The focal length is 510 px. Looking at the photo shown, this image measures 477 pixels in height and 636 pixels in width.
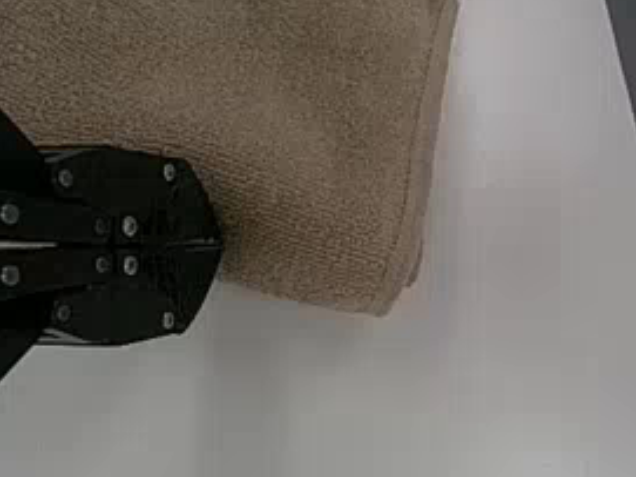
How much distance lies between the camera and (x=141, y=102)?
206 millimetres

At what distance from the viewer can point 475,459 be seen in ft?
0.76

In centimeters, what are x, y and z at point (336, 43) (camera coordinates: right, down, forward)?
(0.9, -8.9, 23.4)

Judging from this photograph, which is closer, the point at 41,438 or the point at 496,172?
the point at 41,438

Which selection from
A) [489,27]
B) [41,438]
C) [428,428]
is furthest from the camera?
[489,27]

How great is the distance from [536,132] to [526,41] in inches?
2.62

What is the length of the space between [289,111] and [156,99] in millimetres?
52

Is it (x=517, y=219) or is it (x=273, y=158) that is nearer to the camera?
(x=273, y=158)

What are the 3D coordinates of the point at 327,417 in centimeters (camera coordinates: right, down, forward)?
(0.5, 7.8, 22.3)

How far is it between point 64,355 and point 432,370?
155mm

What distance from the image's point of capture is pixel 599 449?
0.802ft

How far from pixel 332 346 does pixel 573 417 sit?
0.13m

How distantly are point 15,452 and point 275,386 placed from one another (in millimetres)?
94

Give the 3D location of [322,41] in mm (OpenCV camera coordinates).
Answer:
(3, -89, 233)

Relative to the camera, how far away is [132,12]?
0.21 m

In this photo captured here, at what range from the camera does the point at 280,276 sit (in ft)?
0.69

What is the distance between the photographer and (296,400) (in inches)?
8.75

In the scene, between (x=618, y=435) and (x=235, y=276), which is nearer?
(x=235, y=276)

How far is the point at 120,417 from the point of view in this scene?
207 mm

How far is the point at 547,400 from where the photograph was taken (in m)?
0.25

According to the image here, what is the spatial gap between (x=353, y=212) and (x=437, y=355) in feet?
0.29

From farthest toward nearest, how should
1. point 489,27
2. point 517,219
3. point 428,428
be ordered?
point 489,27
point 517,219
point 428,428

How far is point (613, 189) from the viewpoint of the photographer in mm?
295
